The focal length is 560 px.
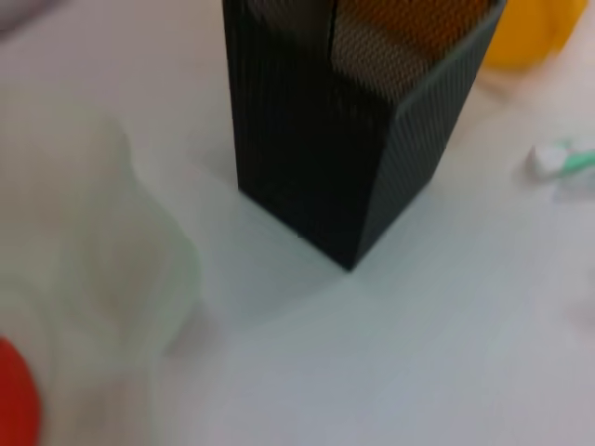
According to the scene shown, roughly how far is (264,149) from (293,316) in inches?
2.94

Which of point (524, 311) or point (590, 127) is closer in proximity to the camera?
point (524, 311)

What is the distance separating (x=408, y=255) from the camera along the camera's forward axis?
0.879 ft

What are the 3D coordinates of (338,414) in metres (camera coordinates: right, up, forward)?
(0.019, -0.077, 0.230)

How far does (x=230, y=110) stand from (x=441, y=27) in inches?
5.72

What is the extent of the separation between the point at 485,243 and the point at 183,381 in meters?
0.15

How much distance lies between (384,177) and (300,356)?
8.7 cm

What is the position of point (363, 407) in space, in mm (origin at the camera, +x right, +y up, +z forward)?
(29, -74, 232)

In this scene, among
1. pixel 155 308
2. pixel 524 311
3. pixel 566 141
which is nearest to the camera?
pixel 155 308

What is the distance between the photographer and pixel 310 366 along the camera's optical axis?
0.786 feet

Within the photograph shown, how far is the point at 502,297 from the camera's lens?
259mm

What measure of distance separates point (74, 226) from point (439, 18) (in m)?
0.17

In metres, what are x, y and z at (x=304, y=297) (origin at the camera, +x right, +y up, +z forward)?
(0.006, -0.033, 0.255)

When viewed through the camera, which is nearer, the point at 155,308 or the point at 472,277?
the point at 155,308

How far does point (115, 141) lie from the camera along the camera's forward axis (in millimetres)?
226

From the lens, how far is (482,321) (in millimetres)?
253

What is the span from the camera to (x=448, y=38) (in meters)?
0.18

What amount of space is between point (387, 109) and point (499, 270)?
0.13 m

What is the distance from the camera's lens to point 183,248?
209mm

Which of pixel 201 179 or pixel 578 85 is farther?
pixel 578 85

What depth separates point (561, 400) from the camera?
23.7cm

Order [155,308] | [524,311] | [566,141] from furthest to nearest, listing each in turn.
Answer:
[566,141], [524,311], [155,308]

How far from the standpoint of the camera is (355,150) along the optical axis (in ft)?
0.64
